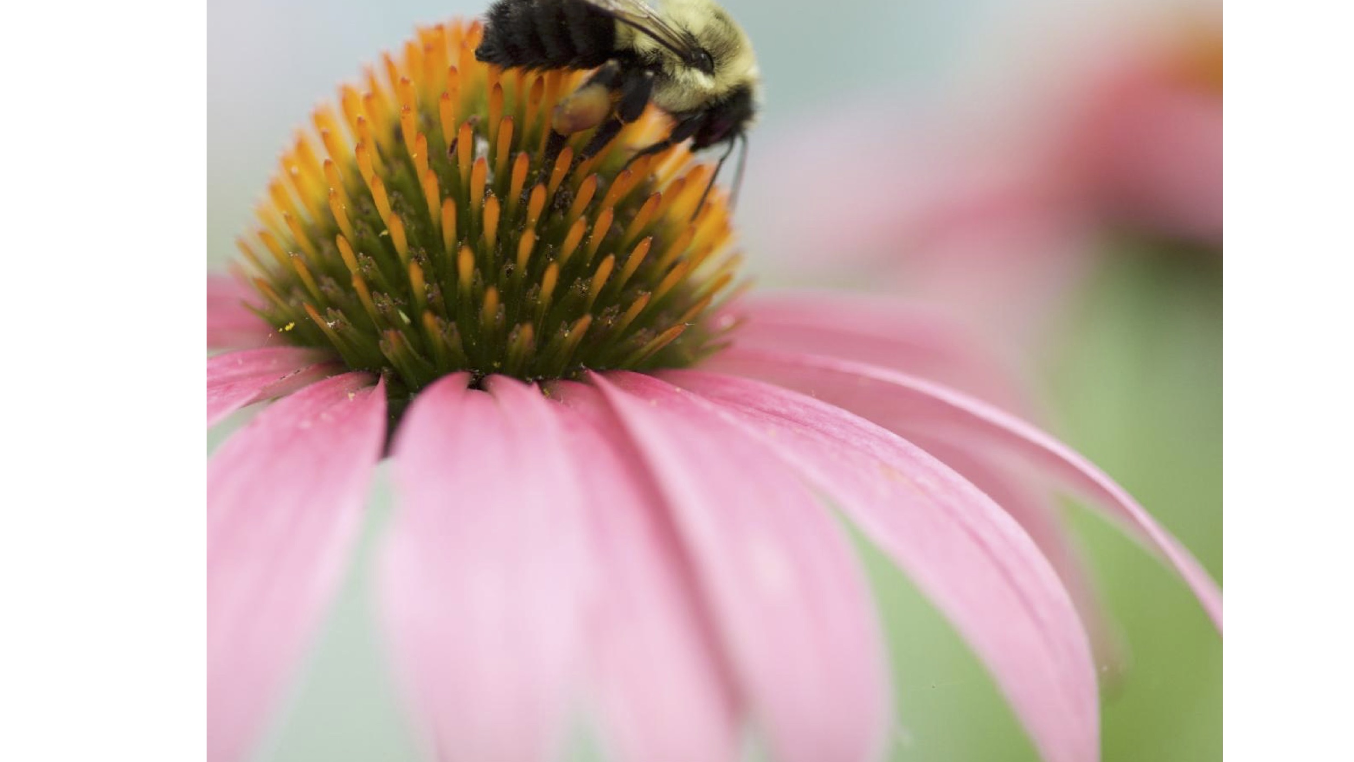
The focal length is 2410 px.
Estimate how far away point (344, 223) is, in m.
0.119
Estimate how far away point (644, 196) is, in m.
0.123
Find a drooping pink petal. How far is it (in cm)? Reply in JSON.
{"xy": [976, 437], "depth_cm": 12.8}
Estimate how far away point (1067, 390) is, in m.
0.137
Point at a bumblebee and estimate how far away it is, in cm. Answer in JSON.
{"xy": [628, 49], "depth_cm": 12.0}
